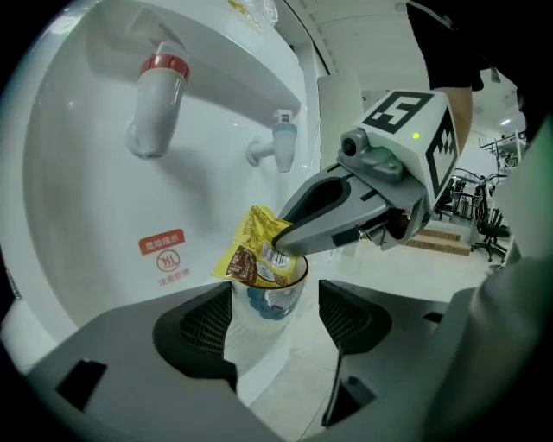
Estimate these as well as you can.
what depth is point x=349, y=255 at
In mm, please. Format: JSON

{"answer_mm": 1166}

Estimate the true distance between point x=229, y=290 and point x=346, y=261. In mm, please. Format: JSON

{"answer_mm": 1255}

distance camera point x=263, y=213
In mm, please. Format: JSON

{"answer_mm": 130}

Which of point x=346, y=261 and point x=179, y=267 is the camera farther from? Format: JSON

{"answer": "point x=346, y=261"}

